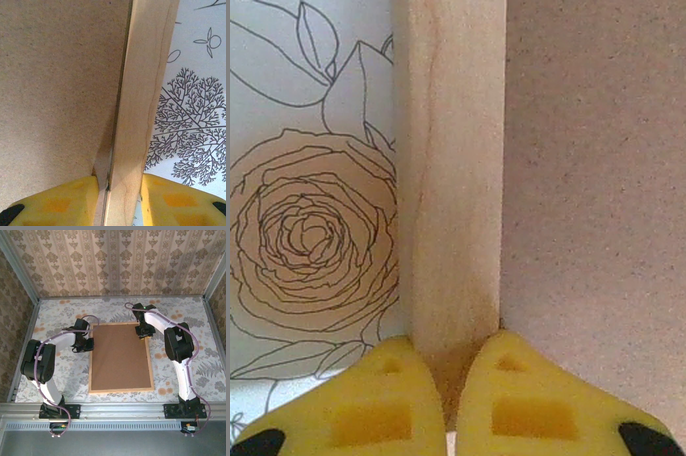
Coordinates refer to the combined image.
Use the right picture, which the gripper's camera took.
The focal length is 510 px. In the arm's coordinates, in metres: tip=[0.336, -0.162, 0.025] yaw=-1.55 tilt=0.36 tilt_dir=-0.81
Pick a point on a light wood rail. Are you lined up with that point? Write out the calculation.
Light wood rail: at (452, 129)
Where the gripper would land: (440, 347)
Offset right in the image ≈ 0.001 m
Offset up in the image ≈ 0.045 m
Image right, in the arm's axes = (cos(yaw), sin(yaw)) = (cos(-1.55), sin(-1.55)) = (0.021, -1.000)
Image up, in the arm's axes = (-sin(yaw), cos(yaw)) = (1.000, 0.021)
Move = offset right × image right + offset up × image up = 0.001 × (0.021, -1.000) + 0.045 × (1.000, 0.021) = (0.045, 0.000) m
Goal = tip + move = (0.336, -0.162) + (0.045, 0.000) = (0.381, -0.162) m
Distance to move = √(0.045² + 0.000²) = 0.045 m
Lined up (within 0.02 m)? 0.045 ≥ 0.02, so no
